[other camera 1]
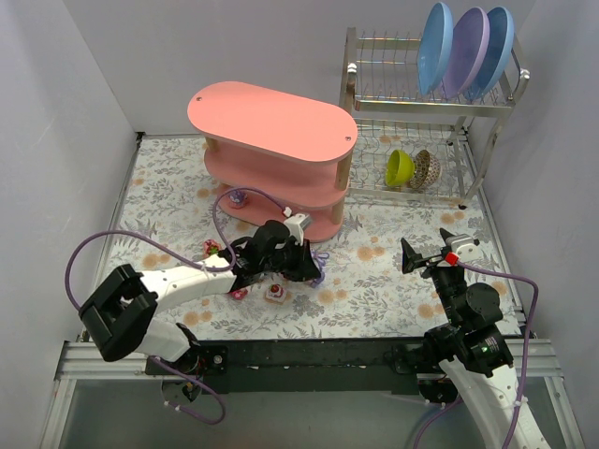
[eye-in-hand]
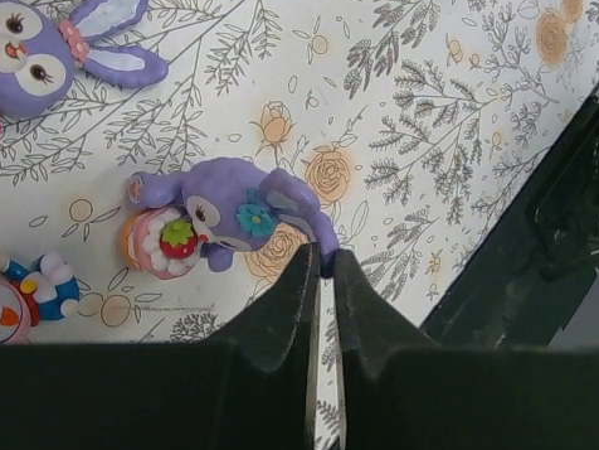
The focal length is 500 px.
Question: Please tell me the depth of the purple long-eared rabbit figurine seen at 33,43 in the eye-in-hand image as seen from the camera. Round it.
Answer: 0.15 metres.

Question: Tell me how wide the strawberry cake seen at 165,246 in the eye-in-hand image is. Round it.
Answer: 0.03 metres.

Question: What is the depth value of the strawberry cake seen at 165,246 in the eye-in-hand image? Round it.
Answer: 0.18 metres.

